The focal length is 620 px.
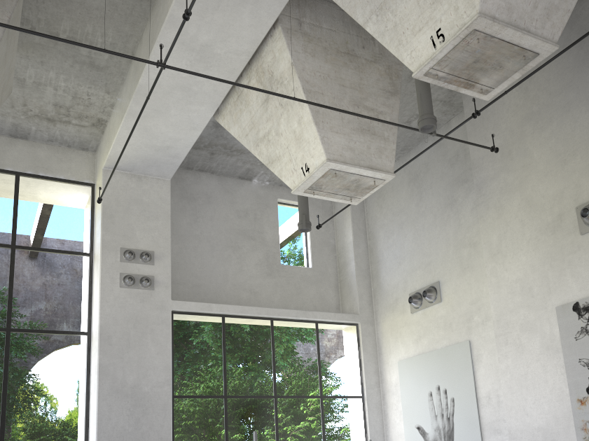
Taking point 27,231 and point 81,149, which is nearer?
point 81,149

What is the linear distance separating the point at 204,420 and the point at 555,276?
67.3ft

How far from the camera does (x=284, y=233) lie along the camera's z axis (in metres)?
41.3

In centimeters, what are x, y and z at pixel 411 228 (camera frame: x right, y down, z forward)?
(264, 19, 1397)

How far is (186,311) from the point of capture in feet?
41.6

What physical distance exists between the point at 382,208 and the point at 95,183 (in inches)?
260

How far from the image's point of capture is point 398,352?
13.7m

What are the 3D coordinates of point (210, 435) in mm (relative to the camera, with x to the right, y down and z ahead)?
(-3741, 9434, 26247)

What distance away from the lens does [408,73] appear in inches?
467

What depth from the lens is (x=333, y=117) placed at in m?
9.27

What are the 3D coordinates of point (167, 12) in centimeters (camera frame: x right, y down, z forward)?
(-176, -285, 915)

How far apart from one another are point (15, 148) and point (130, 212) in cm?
269

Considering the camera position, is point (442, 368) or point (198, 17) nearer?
point (198, 17)

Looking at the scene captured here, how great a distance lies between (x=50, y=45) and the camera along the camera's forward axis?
35.1 ft

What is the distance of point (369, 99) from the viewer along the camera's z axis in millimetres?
9742

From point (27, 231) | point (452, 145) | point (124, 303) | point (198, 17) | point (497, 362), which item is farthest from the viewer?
point (27, 231)

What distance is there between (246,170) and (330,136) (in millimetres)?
6115

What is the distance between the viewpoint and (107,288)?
1205 cm

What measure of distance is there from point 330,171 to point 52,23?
197 inches

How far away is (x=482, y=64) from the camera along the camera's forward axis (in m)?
7.24

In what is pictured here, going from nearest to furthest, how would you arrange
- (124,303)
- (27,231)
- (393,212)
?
(124,303)
(393,212)
(27,231)

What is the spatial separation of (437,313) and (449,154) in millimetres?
3359

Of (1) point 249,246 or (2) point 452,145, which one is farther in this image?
(1) point 249,246
